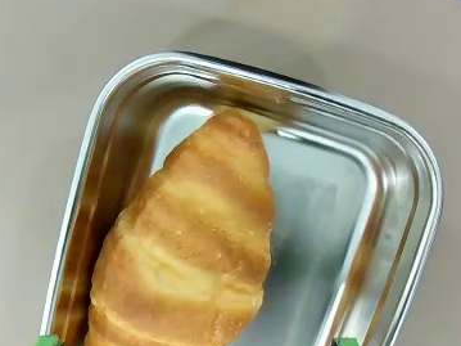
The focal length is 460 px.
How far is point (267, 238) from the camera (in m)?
0.181
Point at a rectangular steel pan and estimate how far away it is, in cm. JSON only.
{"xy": [370, 277], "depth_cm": 18.5}
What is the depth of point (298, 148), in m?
0.198
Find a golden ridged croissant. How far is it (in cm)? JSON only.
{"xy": [181, 256], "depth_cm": 16.9}
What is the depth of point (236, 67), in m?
0.147
